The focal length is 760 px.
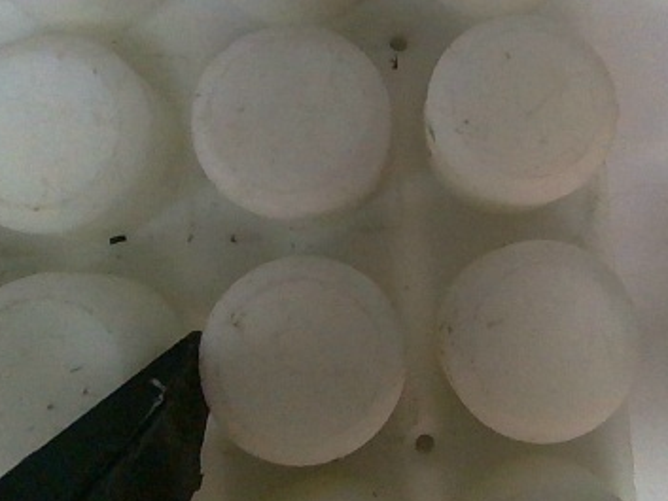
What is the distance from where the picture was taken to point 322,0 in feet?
0.360

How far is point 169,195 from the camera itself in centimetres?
11.7

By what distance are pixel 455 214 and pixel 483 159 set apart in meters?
0.016

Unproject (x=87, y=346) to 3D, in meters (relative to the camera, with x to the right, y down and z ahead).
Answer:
(-0.031, 0.012, 0.103)

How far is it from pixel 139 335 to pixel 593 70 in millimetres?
70

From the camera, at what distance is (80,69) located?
0.346ft

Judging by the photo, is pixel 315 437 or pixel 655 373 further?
pixel 655 373

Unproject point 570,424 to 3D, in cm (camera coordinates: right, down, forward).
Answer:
(3.0, 2.2, 9.5)

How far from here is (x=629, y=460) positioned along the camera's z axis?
0.110 m

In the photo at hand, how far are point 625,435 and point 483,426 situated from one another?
0.070 feet

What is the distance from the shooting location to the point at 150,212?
11.6cm

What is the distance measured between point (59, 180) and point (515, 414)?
2.63 inches

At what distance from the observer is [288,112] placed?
3.97 inches

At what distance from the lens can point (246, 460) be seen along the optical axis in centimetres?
11.0

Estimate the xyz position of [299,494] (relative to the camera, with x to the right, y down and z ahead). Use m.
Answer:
(-0.004, 0.034, 0.109)

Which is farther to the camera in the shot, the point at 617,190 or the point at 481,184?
the point at 617,190

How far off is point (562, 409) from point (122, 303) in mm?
60

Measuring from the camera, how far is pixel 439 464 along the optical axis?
0.362ft

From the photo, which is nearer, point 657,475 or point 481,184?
point 481,184

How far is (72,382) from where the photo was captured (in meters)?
0.103

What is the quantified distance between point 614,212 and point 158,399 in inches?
3.08
